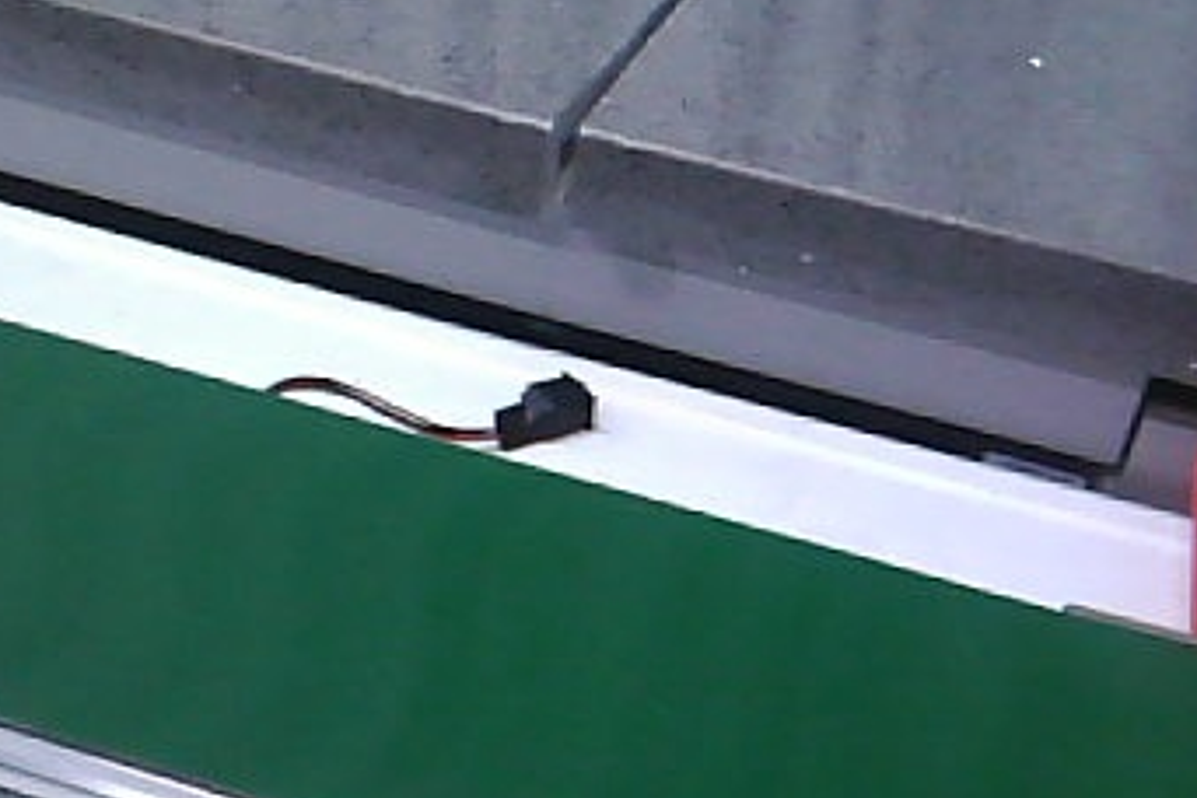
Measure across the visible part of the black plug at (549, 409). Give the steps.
Actual size: about 3.7 cm
Opposite edges: (496, 423), (591, 399)
Size in pixels = sqrt((591 - 496)^2 + (423 - 399)^2) = 98 px
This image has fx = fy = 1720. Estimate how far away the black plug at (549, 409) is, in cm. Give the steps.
Distance = focal length * actual size / size in pixels = 1720 * 3.7 / 98 = 64.9 cm
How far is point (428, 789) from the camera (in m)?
0.396
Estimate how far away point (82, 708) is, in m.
0.403
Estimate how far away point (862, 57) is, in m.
0.701
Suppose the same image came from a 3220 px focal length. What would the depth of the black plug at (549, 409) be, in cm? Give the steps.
Distance = focal length * actual size / size in pixels = 3220 * 3.7 / 98 = 121.6 cm
